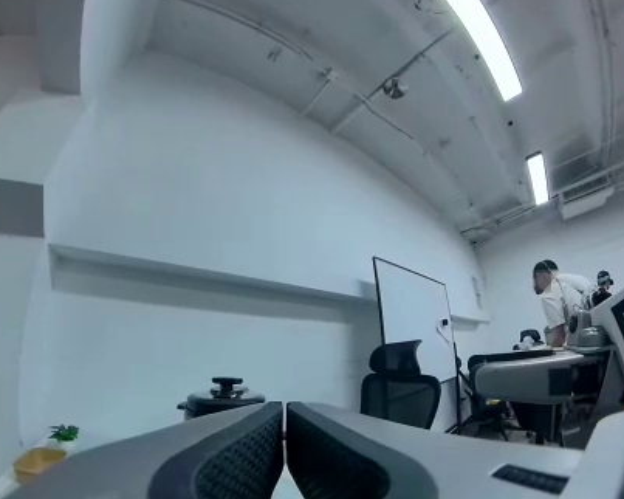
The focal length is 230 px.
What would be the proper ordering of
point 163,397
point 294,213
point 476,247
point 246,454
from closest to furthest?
point 246,454, point 163,397, point 294,213, point 476,247

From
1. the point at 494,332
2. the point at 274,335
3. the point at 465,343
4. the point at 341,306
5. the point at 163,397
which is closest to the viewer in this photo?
the point at 163,397

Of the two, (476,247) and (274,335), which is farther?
(476,247)

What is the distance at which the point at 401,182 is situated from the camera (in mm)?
2766

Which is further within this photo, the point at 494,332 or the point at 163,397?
the point at 494,332

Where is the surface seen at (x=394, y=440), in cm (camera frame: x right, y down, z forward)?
(2.9, 6.0, 6.0)

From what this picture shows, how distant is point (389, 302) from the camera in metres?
1.403

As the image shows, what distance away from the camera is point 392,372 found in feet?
3.318

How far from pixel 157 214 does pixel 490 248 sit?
506.8 cm

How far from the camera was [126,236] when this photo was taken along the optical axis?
0.747 meters

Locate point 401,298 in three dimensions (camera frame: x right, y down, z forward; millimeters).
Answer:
(605, 312, 1519)

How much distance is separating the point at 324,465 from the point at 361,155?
8.237ft

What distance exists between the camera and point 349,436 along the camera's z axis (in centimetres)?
6.4

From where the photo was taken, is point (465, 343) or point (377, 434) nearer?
point (377, 434)

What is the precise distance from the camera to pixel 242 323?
107.8cm

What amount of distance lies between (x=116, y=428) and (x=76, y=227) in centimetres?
81.0

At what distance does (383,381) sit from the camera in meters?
1.062

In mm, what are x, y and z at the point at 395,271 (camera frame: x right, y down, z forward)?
(572, 143, 1580)

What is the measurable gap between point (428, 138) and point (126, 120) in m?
2.600

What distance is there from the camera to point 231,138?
1.304m

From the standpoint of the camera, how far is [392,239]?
2.030 meters

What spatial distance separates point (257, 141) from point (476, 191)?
3082 mm

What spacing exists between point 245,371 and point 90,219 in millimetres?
952
